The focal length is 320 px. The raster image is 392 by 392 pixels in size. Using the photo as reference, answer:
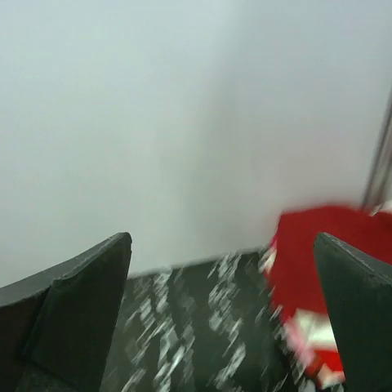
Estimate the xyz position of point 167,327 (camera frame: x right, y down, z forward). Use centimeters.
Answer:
(-5.4, 24.6, 60.3)

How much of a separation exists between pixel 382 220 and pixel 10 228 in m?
0.598

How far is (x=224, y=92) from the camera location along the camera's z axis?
15.99 inches

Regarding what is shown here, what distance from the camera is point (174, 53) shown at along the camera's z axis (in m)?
0.367

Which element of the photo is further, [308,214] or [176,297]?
[176,297]

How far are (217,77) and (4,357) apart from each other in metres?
0.374

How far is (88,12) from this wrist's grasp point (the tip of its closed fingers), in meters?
0.302

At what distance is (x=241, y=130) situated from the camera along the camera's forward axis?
45.0cm

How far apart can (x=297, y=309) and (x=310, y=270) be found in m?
0.061

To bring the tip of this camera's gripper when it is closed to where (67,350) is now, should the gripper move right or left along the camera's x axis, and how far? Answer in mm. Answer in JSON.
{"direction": "left", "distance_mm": 49}

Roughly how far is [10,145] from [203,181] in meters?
0.268

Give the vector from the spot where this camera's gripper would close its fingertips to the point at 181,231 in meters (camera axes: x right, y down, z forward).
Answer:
(-0.039, 0.045, 0.456)

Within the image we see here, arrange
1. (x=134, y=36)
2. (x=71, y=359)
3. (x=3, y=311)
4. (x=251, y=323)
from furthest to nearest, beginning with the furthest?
(x=251, y=323) → (x=134, y=36) → (x=71, y=359) → (x=3, y=311)

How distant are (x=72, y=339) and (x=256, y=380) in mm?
505

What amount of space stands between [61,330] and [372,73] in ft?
1.505

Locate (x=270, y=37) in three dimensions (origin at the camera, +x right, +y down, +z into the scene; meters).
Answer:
(0.086, -0.183, 0.361)

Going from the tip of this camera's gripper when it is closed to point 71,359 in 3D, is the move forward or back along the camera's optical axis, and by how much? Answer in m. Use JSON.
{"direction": "back", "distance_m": 0.053}

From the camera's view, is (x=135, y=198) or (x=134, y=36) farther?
(x=135, y=198)

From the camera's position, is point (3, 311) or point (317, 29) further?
point (317, 29)

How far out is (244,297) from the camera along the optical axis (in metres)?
0.612

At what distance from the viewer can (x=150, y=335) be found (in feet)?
1.963

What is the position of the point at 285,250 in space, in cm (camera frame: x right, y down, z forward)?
(13.7, 8.3, 47.8)

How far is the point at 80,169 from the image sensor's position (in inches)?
18.69

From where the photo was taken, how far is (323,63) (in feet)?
1.275

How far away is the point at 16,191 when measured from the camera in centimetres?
49.3

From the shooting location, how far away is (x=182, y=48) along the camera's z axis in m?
0.364

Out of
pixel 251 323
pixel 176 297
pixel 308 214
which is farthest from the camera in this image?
pixel 176 297
